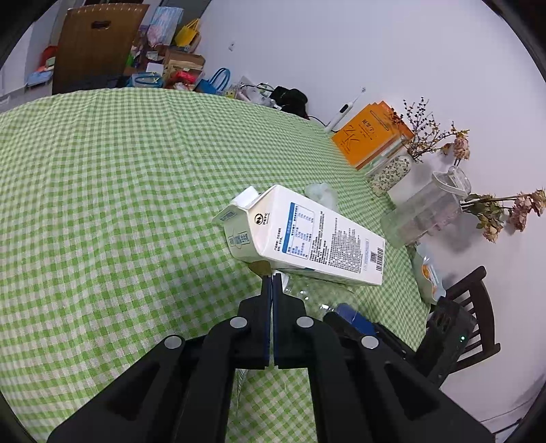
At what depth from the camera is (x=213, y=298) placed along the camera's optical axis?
19.6 centimetres

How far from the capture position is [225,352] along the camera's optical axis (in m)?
0.061

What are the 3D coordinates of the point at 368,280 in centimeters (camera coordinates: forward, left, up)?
(23.9, -12.4, -6.5)

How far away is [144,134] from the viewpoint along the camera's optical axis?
247mm

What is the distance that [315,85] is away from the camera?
2.713 ft

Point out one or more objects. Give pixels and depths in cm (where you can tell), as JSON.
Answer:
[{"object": "white milk carton", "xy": [303, 235], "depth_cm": 19.6}, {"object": "green checked tablecloth", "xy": [119, 191], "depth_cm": 19.0}, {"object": "clear pitcher", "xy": [427, 208]}, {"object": "crumpled tissue", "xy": [319, 192], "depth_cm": 36.3}, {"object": "snack bag", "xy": [428, 272]}, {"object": "dark chair", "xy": [474, 313]}]

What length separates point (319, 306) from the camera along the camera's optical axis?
0.264m

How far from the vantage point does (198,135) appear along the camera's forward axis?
309 millimetres

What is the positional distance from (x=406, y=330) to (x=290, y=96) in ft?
3.140

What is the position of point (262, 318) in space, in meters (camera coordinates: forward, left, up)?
(0.085, 0.003, -0.038)

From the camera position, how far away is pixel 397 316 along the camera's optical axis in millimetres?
362

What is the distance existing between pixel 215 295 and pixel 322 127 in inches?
29.41

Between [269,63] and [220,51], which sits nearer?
[269,63]

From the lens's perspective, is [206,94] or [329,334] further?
[206,94]

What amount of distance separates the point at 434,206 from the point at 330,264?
423 mm

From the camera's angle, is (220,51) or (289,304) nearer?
(289,304)

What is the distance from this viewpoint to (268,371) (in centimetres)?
18.1

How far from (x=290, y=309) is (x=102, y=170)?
0.254 meters
